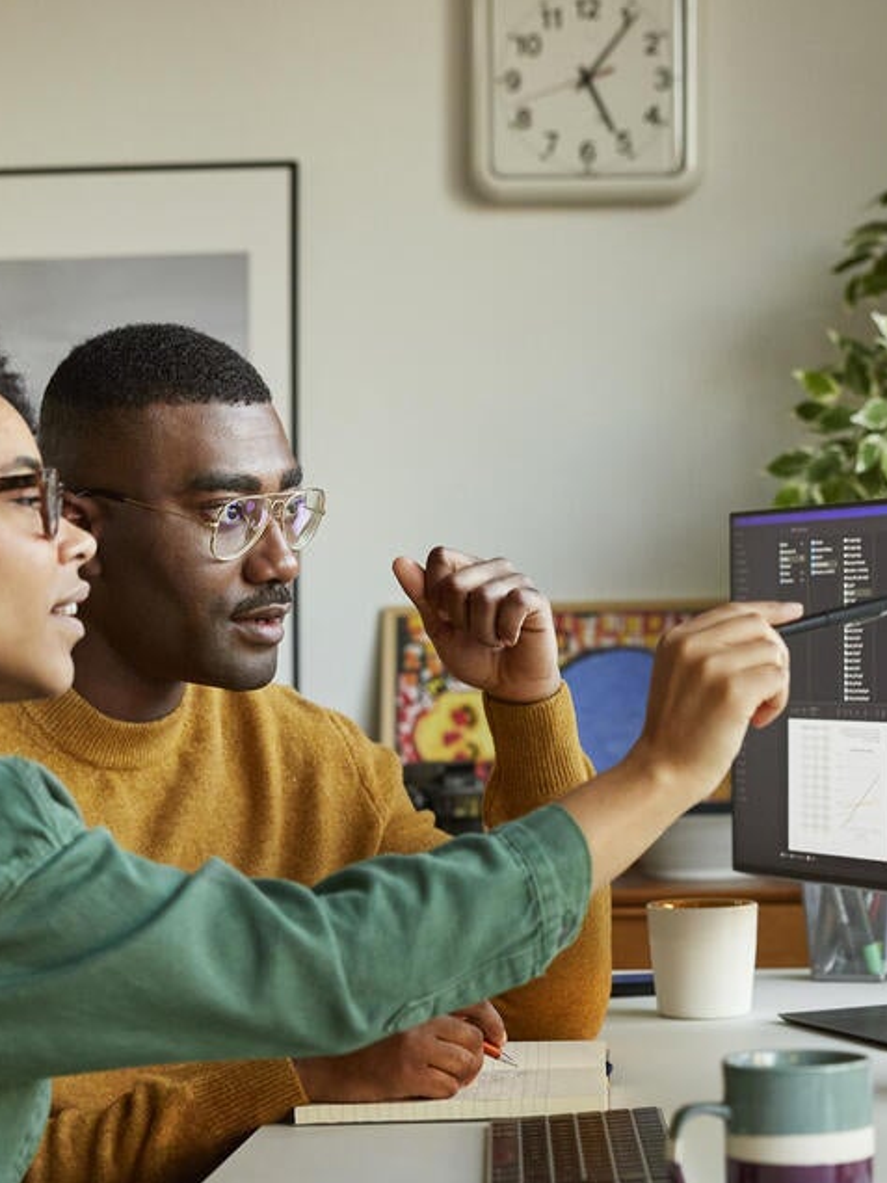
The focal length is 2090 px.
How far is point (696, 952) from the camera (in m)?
1.73
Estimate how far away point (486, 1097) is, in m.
1.37
